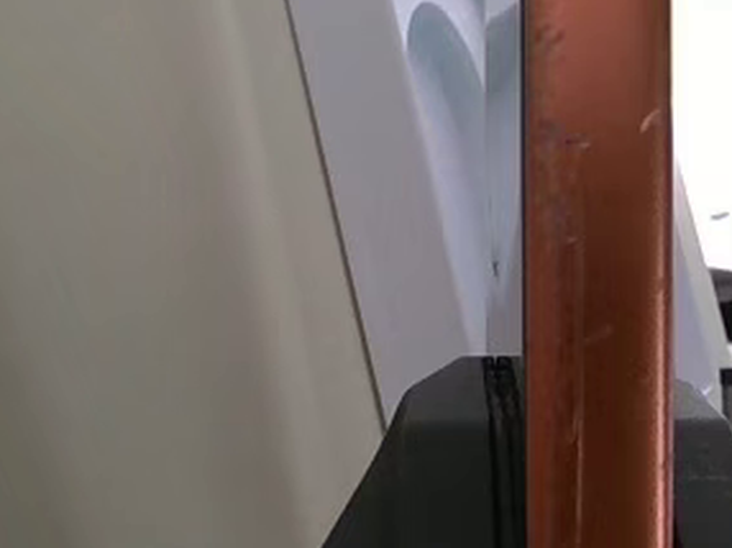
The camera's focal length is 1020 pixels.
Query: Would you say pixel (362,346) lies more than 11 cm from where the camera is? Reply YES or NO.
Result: YES.
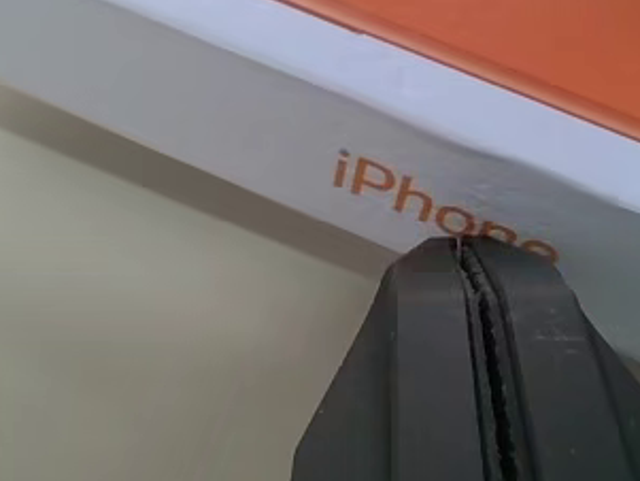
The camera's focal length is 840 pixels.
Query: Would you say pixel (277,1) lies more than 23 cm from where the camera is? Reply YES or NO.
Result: NO.
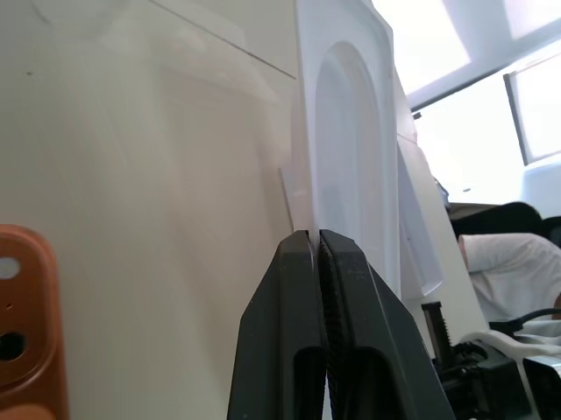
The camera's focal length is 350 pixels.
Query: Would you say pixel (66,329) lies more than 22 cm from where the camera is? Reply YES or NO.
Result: NO.
